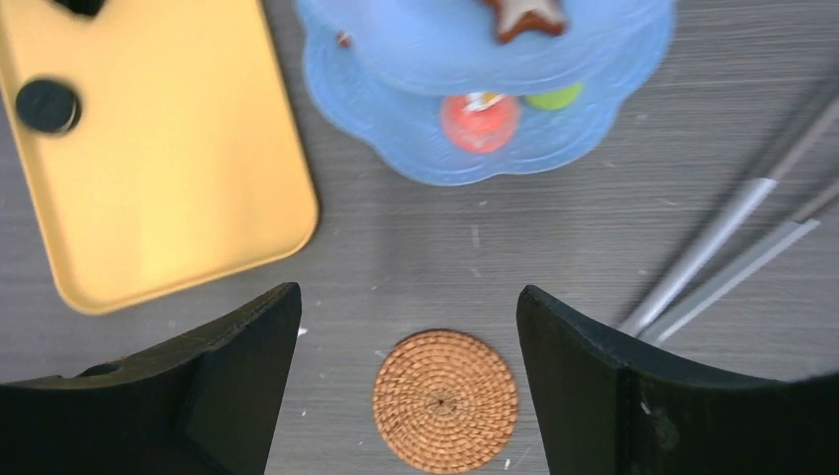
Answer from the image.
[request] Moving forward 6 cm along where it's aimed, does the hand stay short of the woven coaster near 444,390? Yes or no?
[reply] No.
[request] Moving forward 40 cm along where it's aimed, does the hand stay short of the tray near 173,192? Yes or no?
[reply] No.
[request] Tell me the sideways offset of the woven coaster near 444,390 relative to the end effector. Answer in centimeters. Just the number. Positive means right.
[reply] +2.6
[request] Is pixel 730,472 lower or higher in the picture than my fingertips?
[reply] Lower.
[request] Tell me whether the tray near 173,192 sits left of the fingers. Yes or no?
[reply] Yes.
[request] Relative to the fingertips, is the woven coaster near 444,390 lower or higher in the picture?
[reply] Lower.
